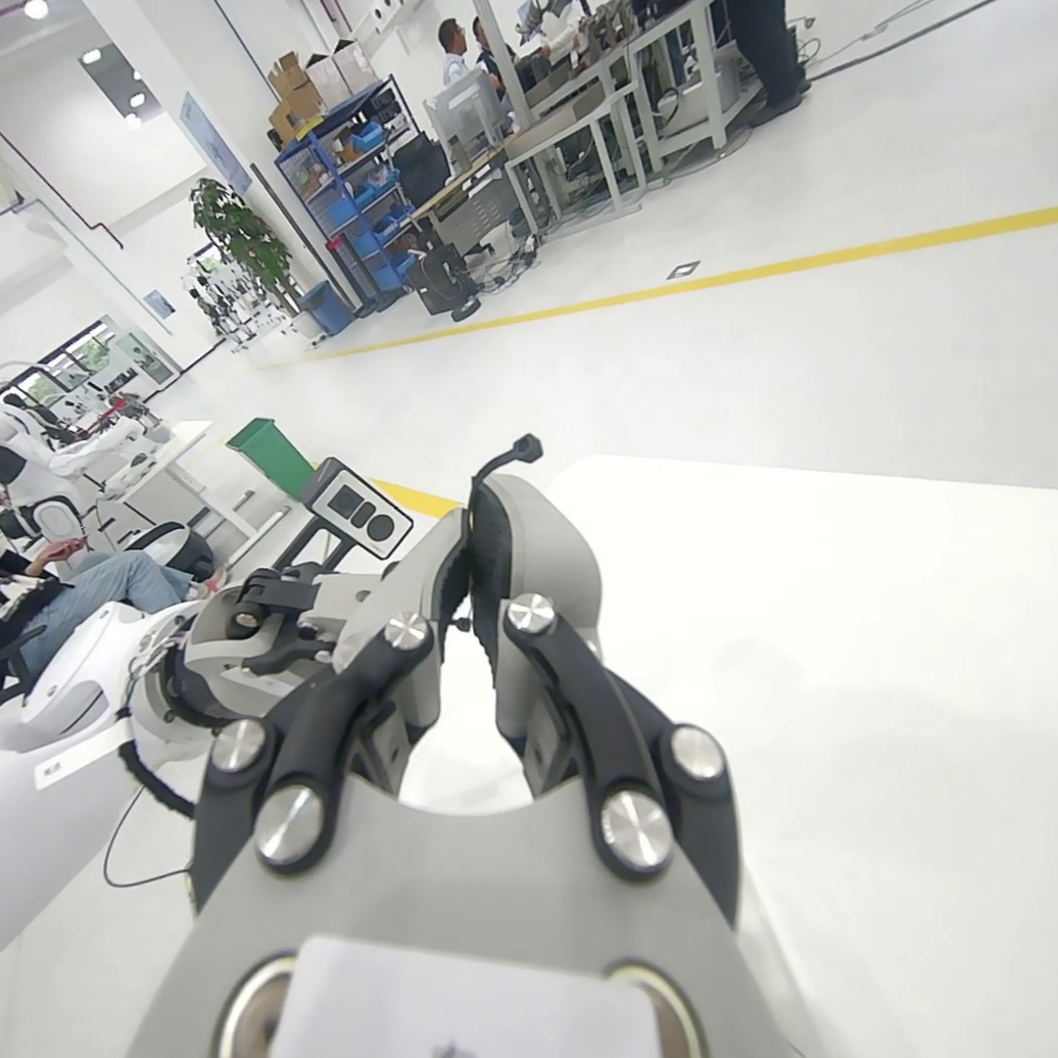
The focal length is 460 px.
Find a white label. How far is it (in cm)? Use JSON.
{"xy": [367, 1009], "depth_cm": 4.4}
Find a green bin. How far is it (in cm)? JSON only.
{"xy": [261, 443], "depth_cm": 239.8}
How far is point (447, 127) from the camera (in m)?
3.48
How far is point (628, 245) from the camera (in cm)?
280.4
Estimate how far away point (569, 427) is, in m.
1.83
